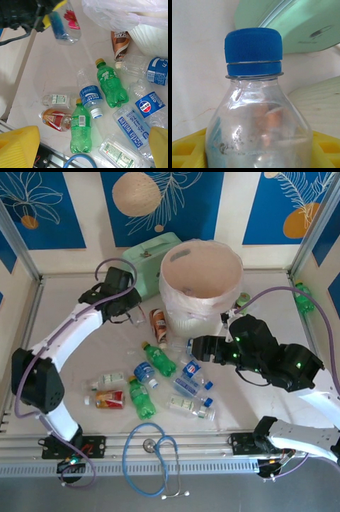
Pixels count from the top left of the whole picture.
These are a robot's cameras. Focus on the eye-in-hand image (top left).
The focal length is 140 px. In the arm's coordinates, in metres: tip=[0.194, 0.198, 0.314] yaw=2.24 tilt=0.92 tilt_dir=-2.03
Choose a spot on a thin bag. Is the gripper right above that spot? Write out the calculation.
Thin bag: at (131, 14)
Spot straight below the gripper: (152, 132)
Offset right in the image ~ 0.024 m, ignoring height (the point only appears left of the landing spot because of the viewpoint)
Offset up in the image ~ 0.148 m
Image right, in the arm's axes = (cos(yaw), sin(yaw)) = (cos(2.24), sin(2.24)) = (-0.620, 0.784)
Image up, in the arm's axes = (-sin(yaw), cos(yaw)) = (-0.784, -0.620)
Move = offset right * image right + offset up * image up = 0.024 * (-0.620, 0.784) + 0.148 * (-0.784, -0.620) = (-0.131, -0.073) m
Target = tip + move = (0.194, 0.198) + (-0.131, -0.073) = (0.063, 0.125) m
Distance to move = sqrt((-0.131)**2 + (-0.073)**2) = 0.150 m
Lined up (within 0.02 m)? 0.150 >= 0.02, so no
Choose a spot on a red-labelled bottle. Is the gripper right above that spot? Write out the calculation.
Red-labelled bottle: at (56, 119)
Spot straight below the gripper: (152, 132)
Offset right in the image ~ -0.274 m
Offset up in the image ~ 0.039 m
Image right, in the arm's axes = (cos(yaw), sin(yaw)) = (cos(2.24), sin(2.24)) = (-0.620, 0.784)
Image up, in the arm's axes = (-sin(yaw), cos(yaw)) = (-0.784, -0.620)
Move = offset right * image right + offset up * image up = -0.274 * (-0.620, 0.784) + 0.039 * (-0.784, -0.620) = (0.139, -0.239) m
Target = tip + move = (0.194, 0.198) + (0.139, -0.239) = (0.333, -0.041) m
Distance to move = sqrt(0.139**2 + (-0.239)**2) = 0.276 m
Lined up (within 0.02 m)? 0.276 >= 0.02, so no
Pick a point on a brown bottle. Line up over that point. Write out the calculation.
Brown bottle: at (121, 45)
Spot straight below the gripper: (152, 132)
Offset right in the image ~ -0.051 m
Offset up in the image ~ 0.244 m
Image right, in the arm's axes = (cos(yaw), sin(yaw)) = (cos(2.24), sin(2.24)) = (-0.620, 0.784)
Image up, in the arm's axes = (-sin(yaw), cos(yaw)) = (-0.784, -0.620)
Move = offset right * image right + offset up * image up = -0.051 * (-0.620, 0.784) + 0.244 * (-0.784, -0.620) = (-0.160, -0.191) m
Target = tip + move = (0.194, 0.198) + (-0.160, -0.191) = (0.034, 0.007) m
Distance to move = sqrt((-0.160)**2 + (-0.191)**2) = 0.249 m
Lined up before moving (within 0.02 m)? 0.249 >= 0.02, so no
